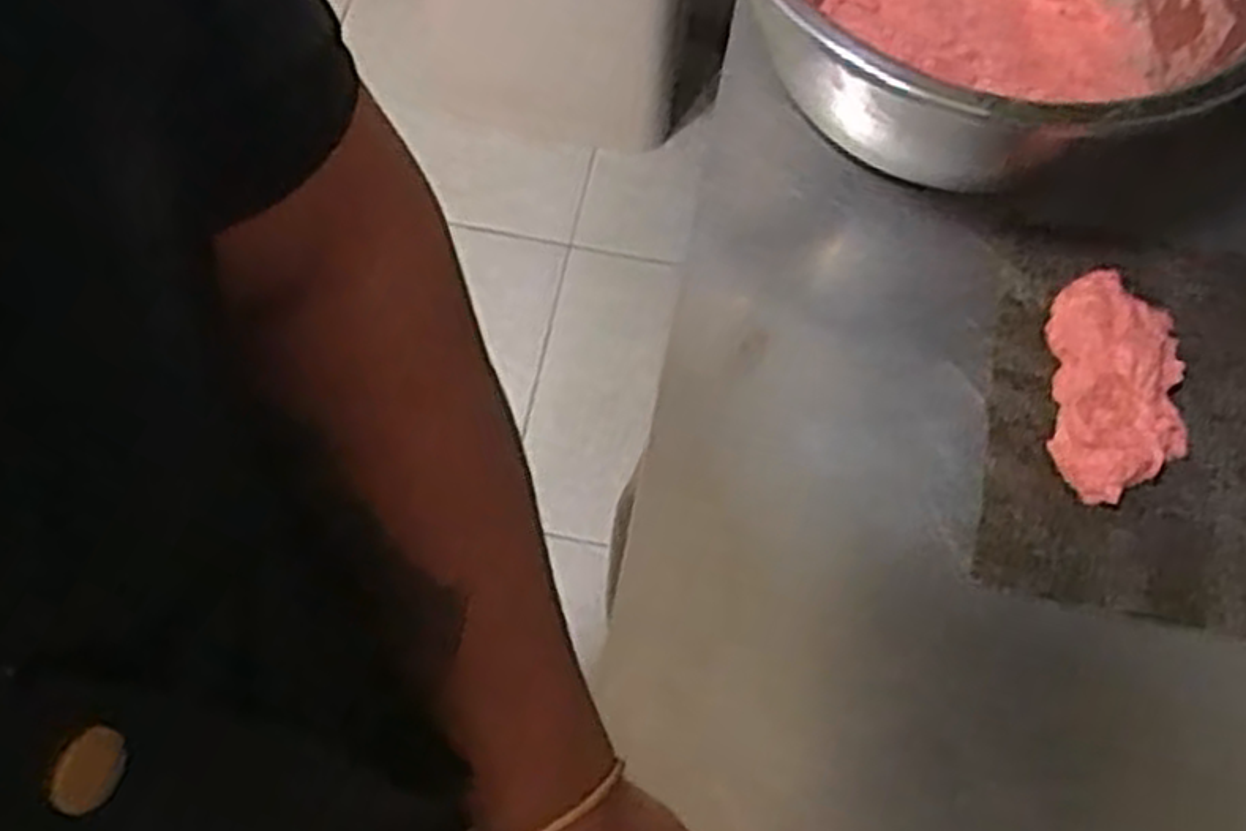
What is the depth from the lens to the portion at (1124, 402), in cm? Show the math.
Edges: (1109, 270), (1115, 507)
True size across the line of sight ≈ 11.4 cm
Apparent size = √((1115 - 1109)² + (507 - 270)²) = 237 px
Focal length ≈ 1150 px
Depth = focal length · true size / apparent size = 1150 · 11.4 / 237 = 55.3 cm
